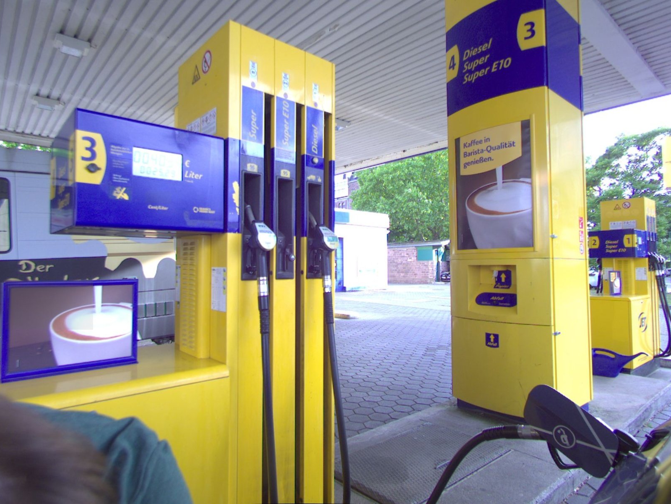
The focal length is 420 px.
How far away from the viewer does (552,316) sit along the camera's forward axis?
1355 cm

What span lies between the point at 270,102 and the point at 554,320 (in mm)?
12386

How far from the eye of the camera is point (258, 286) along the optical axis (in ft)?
65.6

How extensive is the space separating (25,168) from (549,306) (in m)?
17.2

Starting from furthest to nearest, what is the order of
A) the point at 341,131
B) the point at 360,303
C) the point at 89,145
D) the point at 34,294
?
the point at 360,303 > the point at 34,294 > the point at 341,131 > the point at 89,145

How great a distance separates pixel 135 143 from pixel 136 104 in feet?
0.39

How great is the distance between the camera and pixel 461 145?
382 centimetres

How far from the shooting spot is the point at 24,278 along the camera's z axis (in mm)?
1312

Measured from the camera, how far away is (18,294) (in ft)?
13.7

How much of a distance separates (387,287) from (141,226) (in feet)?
81.8

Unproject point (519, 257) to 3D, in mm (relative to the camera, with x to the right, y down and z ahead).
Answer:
(1471, 39, 3459)

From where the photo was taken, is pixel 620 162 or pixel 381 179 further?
pixel 381 179

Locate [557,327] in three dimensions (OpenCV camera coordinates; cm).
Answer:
(541, 177, 1064)

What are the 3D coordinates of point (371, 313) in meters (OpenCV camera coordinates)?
(1.04, 1.75, 12.37)

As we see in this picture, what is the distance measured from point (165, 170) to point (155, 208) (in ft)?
0.41

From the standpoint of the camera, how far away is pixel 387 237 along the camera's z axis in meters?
26.0

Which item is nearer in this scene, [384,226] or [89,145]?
[89,145]

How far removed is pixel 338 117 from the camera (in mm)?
1753

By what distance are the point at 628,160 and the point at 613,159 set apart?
303cm

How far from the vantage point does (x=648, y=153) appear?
1008 inches

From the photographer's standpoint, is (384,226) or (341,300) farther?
(384,226)

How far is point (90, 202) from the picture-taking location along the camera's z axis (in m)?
1.21

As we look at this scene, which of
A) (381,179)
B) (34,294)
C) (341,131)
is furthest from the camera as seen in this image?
(381,179)
